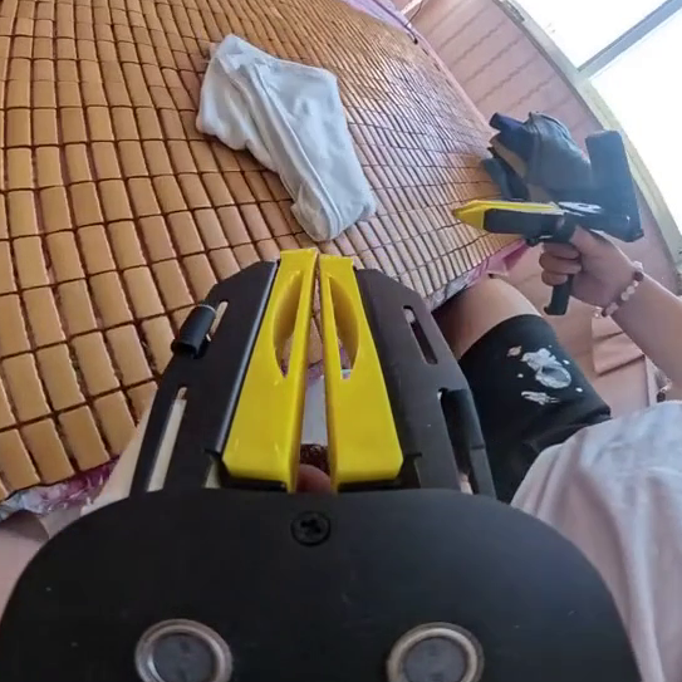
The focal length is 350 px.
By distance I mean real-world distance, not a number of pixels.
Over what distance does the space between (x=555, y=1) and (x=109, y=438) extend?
2341 mm

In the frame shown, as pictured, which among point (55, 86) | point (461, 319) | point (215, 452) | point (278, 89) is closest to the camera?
point (215, 452)

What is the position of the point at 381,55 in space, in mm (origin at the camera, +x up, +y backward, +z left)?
(687, -674, -109)

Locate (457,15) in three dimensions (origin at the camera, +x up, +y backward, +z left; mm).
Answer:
(1647, -1262, -659)

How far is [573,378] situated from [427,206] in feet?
1.10

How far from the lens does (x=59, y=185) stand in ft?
0.65

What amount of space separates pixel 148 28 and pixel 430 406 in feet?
1.65

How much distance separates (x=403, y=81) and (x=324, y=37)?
0.817ft

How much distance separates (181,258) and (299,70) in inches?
11.72

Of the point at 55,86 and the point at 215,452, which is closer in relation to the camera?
the point at 215,452

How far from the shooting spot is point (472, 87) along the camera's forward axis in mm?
1423

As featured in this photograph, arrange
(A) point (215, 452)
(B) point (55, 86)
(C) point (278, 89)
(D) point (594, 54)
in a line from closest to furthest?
(A) point (215, 452) < (B) point (55, 86) < (C) point (278, 89) < (D) point (594, 54)

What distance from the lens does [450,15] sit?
1.28 meters

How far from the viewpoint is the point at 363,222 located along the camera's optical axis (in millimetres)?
403

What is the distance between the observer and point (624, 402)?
110.0 cm

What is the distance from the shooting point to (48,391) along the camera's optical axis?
6.79 inches

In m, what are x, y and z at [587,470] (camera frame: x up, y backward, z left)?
(-0.125, -0.263, -0.211)

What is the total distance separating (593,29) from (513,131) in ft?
4.45

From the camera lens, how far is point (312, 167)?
0.34 meters

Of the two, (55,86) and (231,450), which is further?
(55,86)

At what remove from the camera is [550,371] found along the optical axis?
403 millimetres

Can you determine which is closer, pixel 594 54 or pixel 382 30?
pixel 382 30

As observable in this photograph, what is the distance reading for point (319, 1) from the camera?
0.59 metres
